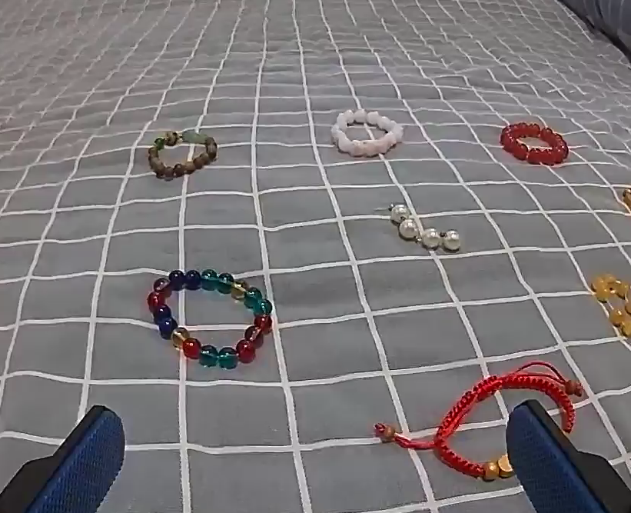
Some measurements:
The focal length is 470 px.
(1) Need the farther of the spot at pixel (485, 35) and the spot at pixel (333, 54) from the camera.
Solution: the spot at pixel (485, 35)
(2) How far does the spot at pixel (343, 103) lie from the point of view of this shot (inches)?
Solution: 17.8 inches
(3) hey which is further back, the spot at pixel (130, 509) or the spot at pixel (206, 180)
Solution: the spot at pixel (206, 180)
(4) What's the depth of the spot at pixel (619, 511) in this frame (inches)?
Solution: 2.4 inches
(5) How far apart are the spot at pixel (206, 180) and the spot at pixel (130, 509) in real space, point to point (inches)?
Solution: 9.1 inches
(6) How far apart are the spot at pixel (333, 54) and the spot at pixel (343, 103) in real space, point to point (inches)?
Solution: 6.7 inches
